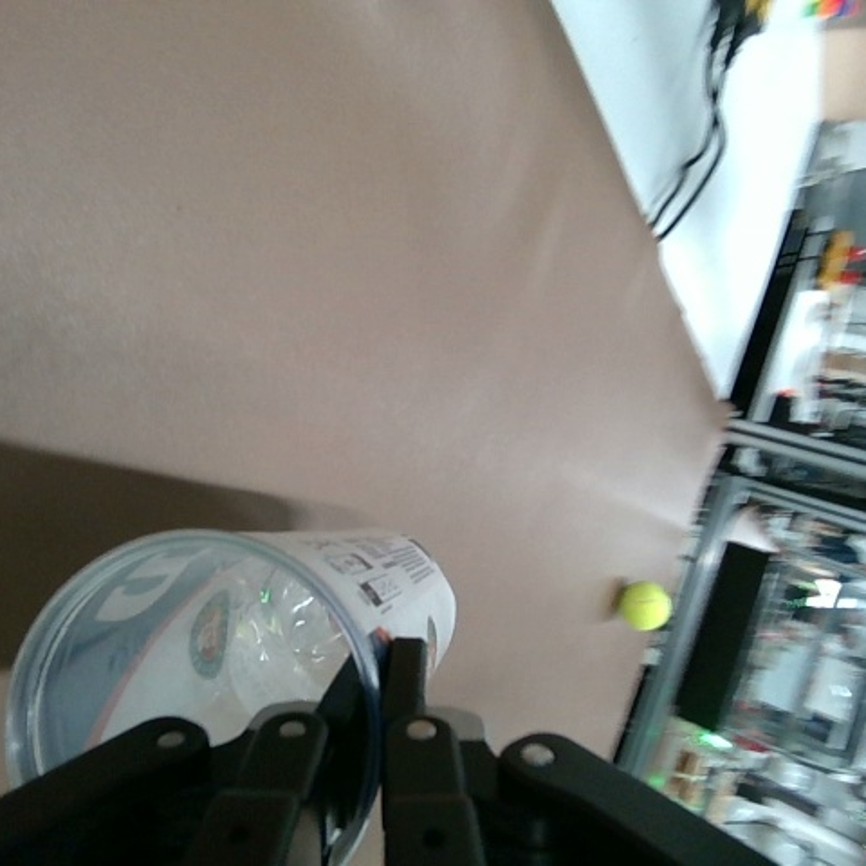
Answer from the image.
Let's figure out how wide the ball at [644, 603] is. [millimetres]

67 millimetres

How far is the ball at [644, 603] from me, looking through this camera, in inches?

38.1 inches

